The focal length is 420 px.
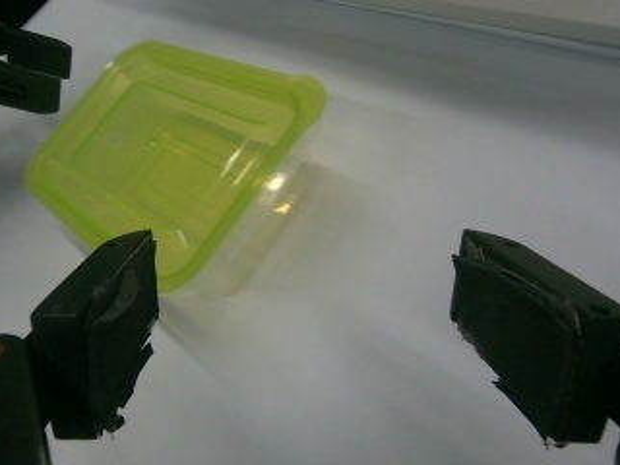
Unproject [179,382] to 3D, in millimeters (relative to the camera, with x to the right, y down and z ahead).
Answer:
(-62, 71, 193)

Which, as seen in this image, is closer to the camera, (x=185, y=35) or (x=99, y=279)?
(x=99, y=279)

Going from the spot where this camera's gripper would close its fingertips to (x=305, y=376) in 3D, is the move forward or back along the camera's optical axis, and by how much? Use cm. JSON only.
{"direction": "forward", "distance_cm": 6.4}

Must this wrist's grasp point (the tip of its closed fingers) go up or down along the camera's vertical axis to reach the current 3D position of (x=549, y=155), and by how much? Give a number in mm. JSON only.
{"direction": "up", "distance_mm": 39}

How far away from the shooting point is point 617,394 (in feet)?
0.23

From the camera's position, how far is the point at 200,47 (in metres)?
0.30

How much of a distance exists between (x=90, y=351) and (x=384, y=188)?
0.16 m

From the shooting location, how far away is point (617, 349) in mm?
71

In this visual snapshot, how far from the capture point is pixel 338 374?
0.569 ft

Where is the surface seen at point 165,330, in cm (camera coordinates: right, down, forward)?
(-7.3, 5.0, 20.7)

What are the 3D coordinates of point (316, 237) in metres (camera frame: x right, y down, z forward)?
(0.003, 0.002, 0.204)

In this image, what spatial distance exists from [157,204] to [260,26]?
15.0 cm

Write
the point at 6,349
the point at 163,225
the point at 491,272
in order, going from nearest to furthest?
the point at 6,349, the point at 491,272, the point at 163,225

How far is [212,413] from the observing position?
0.596 ft

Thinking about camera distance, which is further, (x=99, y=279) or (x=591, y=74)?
(x=591, y=74)

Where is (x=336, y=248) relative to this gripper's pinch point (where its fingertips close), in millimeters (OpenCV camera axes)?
(14, 1, 86)

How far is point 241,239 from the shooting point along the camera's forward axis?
0.711 ft

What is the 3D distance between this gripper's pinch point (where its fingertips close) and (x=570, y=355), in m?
0.06

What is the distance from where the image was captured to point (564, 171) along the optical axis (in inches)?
7.19

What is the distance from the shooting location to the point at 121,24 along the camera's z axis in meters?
0.35

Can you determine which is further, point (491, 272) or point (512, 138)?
point (512, 138)

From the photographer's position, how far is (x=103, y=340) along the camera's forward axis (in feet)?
0.22

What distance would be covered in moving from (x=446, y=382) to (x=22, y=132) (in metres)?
0.36

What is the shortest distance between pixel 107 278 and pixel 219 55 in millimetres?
257

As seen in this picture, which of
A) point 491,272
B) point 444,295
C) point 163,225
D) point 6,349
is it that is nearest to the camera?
point 6,349

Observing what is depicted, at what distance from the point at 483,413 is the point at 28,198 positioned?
312 millimetres

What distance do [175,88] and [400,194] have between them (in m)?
0.14
